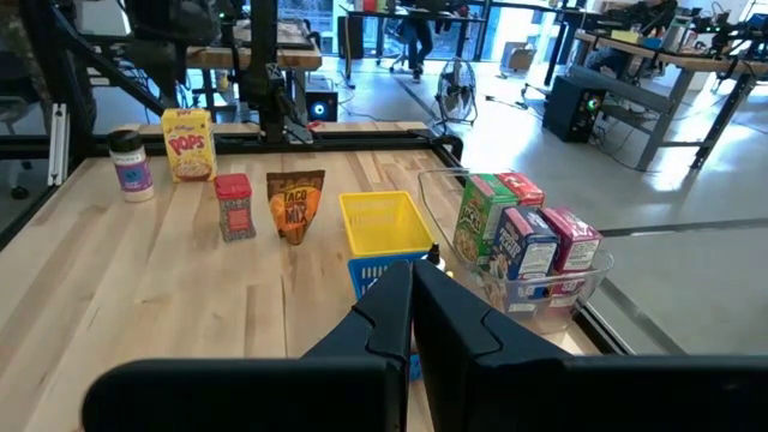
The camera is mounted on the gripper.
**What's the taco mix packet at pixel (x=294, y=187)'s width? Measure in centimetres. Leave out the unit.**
6.8

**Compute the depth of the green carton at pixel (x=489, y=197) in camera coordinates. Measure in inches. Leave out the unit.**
19.5

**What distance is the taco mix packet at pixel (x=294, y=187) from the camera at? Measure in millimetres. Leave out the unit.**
546

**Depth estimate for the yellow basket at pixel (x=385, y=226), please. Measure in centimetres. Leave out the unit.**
63.2

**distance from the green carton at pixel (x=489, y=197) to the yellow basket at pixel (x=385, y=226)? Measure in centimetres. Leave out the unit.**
19.2

